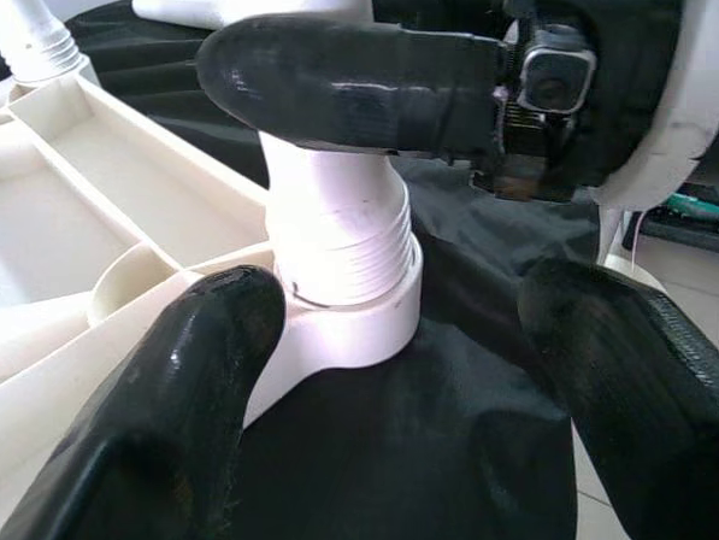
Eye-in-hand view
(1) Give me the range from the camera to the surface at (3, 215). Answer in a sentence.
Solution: The surface at (3, 215) has a depth from the camera of 29.8 cm.
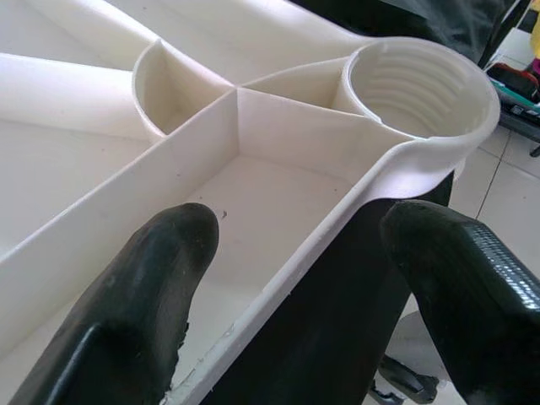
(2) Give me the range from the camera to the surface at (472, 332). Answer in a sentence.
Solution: The surface at (472, 332) has a depth from the camera of 6.2 cm.
